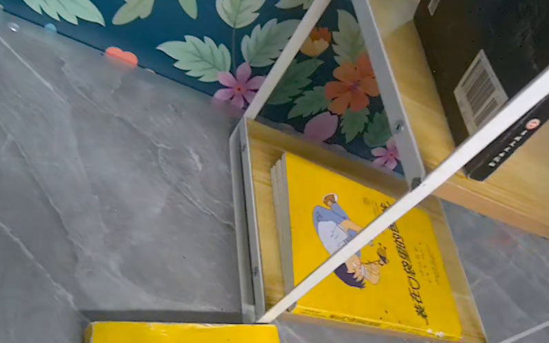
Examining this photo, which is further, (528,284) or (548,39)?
(528,284)

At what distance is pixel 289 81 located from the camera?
1.851 ft

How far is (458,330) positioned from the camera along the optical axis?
0.456 meters

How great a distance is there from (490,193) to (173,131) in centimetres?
30.0

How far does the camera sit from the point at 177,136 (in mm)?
464

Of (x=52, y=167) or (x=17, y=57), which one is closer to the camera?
(x=52, y=167)

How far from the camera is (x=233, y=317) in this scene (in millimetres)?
379

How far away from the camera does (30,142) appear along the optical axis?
1.223ft

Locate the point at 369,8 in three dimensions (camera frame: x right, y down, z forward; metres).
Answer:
(0.062, -0.097, 0.328)

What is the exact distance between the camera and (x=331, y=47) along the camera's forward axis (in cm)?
53.9

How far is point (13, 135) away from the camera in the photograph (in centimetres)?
36.8

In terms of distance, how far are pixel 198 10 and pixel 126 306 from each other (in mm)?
287

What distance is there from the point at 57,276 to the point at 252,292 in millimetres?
157

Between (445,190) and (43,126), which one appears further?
(43,126)

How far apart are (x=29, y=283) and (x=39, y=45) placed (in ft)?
0.727

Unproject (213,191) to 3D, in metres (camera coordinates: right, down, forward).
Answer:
(-0.060, 0.022, 0.448)

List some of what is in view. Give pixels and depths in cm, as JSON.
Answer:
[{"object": "shelf", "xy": [547, 195], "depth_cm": 33.2}]

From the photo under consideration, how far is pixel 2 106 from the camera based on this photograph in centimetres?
37.9
